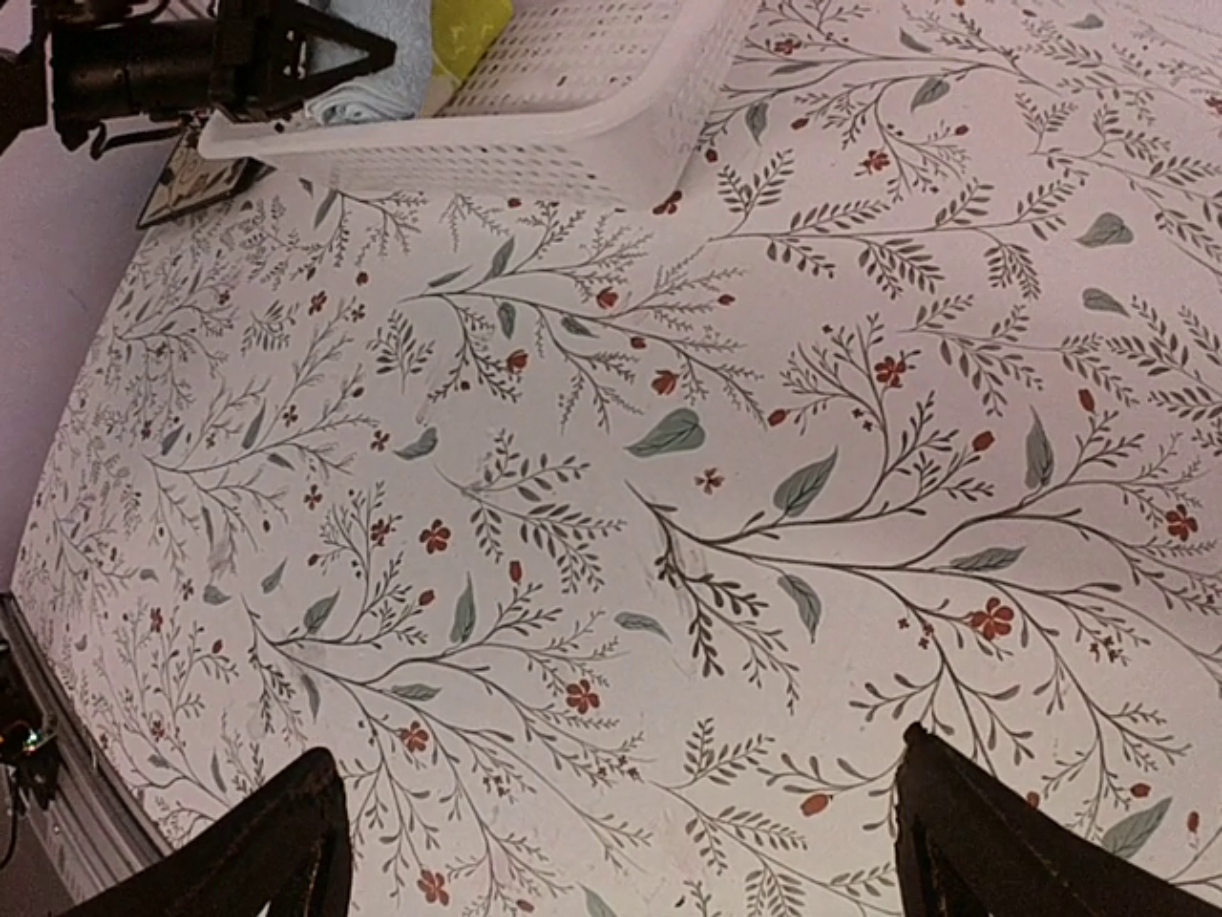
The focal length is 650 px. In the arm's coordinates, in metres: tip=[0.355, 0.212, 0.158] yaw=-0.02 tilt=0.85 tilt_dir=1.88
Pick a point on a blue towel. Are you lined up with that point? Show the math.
Blue towel: pixel (392, 94)
Spot straight below the gripper: (760, 720)
Error right in the picture ≈ -0.159 m
Error up in the picture ≈ 0.325 m
Picture right, in the arm's axes = (cos(yaw), sin(yaw)) = (cos(-0.02), sin(-0.02)) = (1.000, -0.020)
Picture up, in the arm's axes = (-sin(yaw), cos(yaw)) = (0.020, 1.000)
Move = error right · picture right + error up · picture up = -0.159 · (1.000, -0.020) + 0.325 · (0.020, 1.000) = (-0.152, 0.328) m
Goal = tip + move = (0.355, 0.212) + (-0.152, 0.328) = (0.203, 0.540) m
Distance to move = √((-0.152)² + 0.328²) = 0.362 m
Lined up (within 0.02 m)? 0.362 ≥ 0.02, so no
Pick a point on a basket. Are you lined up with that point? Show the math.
Basket: pixel (625, 94)
Spot straight below the gripper: (760, 720)
Error right in the picture ≈ -0.009 m
Error up in the picture ≈ 0.207 m
Picture right, in the arm's axes = (cos(yaw), sin(yaw)) = (cos(-0.02), sin(-0.02)) = (1.000, -0.020)
Picture up, in the arm's axes = (-sin(yaw), cos(yaw)) = (0.020, 1.000)
Move = error right · picture right + error up · picture up = -0.009 · (1.000, -0.020) + 0.207 · (0.020, 1.000) = (-0.005, 0.207) m
Goal = tip + move = (0.355, 0.212) + (-0.005, 0.207) = (0.350, 0.419) m
Distance to move = √((-0.005)² + 0.207²) = 0.207 m
Lined up (within 0.02 m)? 0.207 ≥ 0.02, so no
